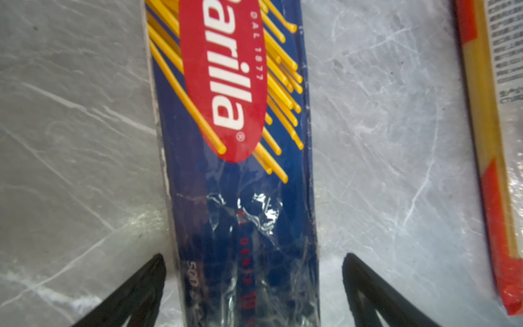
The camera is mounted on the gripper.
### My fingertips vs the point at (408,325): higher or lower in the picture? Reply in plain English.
The fingertips are higher in the picture.

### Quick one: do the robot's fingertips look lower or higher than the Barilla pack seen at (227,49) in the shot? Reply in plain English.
In the shot, the robot's fingertips appear lower than the Barilla pack seen at (227,49).

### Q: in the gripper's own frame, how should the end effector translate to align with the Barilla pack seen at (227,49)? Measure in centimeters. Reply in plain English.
The move is 0.9 centimeters to the left and 9.2 centimeters up.

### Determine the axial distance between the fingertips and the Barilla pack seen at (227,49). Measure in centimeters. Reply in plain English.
About 1.9 centimeters, forward only.

